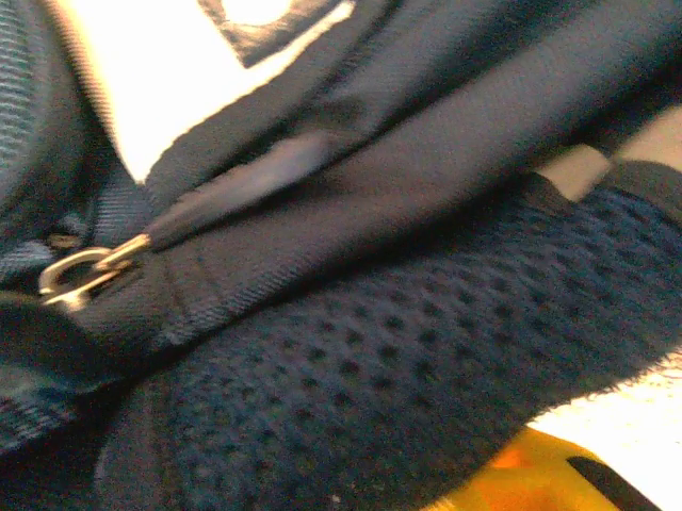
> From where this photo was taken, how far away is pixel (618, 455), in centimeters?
11.9 cm
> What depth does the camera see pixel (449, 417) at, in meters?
0.060 m
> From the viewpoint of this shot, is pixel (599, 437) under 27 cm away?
yep
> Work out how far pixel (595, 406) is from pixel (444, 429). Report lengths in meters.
0.088 m
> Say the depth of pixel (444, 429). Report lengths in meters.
0.060 m
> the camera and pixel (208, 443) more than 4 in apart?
nope
